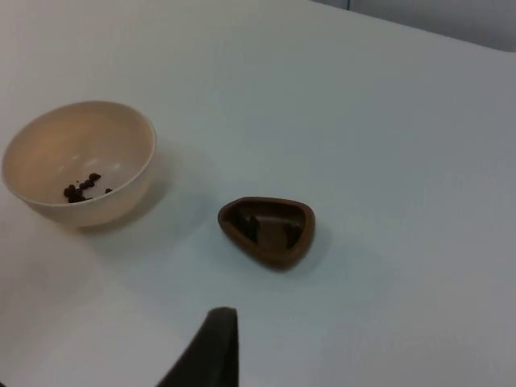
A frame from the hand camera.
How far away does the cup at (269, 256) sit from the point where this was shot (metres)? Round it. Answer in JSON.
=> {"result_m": 0.44}
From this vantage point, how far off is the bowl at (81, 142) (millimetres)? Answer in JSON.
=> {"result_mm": 534}
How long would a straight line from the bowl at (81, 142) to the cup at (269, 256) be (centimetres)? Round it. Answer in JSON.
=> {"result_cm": 25}
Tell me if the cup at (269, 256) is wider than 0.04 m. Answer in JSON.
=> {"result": true}
